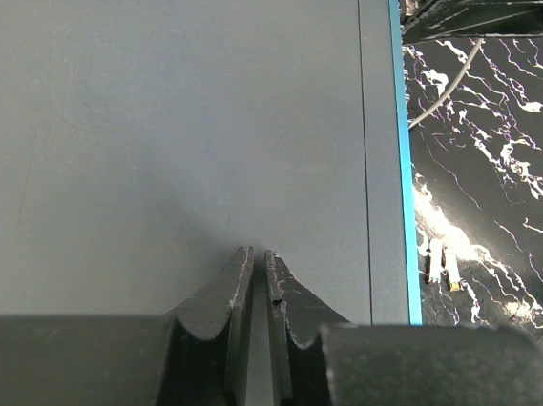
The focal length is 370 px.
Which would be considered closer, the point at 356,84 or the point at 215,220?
the point at 215,220

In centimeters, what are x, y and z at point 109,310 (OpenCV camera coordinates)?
(-6.6, 4.3, 14.8)

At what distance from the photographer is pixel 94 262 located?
15.2cm

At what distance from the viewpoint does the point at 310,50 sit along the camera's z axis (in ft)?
0.60

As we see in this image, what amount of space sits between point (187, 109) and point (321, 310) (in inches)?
4.91

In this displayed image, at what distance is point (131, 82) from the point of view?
177 millimetres

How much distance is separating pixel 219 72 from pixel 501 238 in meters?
0.47

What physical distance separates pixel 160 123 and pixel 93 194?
0.04 meters

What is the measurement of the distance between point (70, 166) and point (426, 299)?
1.479ft

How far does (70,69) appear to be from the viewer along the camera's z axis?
0.584ft

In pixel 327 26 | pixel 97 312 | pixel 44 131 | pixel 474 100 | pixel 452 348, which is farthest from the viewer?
pixel 474 100

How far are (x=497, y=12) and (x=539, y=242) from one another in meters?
0.41

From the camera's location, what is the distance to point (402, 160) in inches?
6.63

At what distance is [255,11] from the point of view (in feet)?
0.62

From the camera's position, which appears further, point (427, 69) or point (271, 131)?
point (427, 69)

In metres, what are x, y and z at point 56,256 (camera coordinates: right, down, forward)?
(-0.090, 0.023, 0.153)

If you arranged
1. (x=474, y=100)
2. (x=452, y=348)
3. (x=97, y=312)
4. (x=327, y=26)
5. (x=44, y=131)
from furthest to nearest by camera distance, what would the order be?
1. (x=474, y=100)
2. (x=327, y=26)
3. (x=44, y=131)
4. (x=97, y=312)
5. (x=452, y=348)

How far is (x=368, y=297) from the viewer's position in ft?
0.50

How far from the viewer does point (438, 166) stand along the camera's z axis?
0.51m

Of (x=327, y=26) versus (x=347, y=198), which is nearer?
(x=347, y=198)

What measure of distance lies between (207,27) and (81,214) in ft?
0.36

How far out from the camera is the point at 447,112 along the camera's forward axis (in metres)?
0.53

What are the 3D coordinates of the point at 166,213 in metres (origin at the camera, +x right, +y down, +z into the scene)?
(-0.045, 0.005, 0.159)
